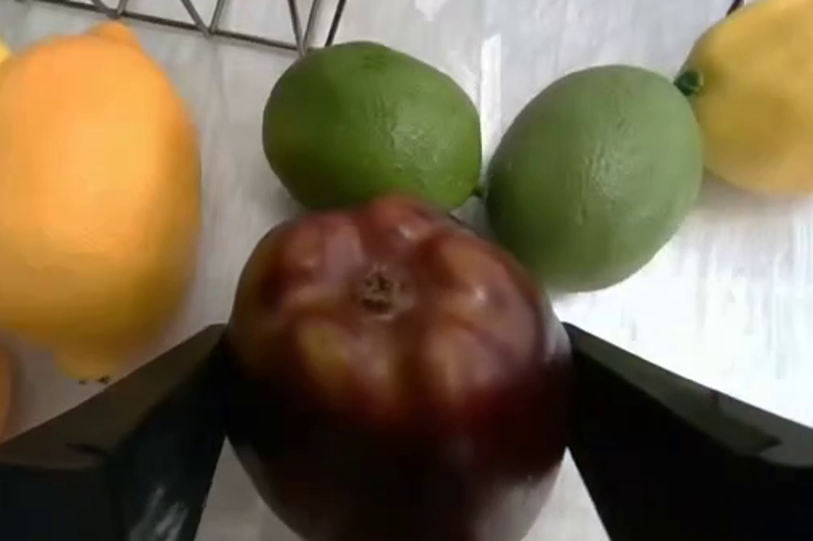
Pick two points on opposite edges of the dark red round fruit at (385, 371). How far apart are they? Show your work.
Actual span ~ 5.5 cm
Endpoints: (236, 371), (568, 371)
Span in the image = 568 - 236 = 332 px
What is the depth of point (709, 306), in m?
0.15
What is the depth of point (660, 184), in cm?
11.2
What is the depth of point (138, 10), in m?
0.16
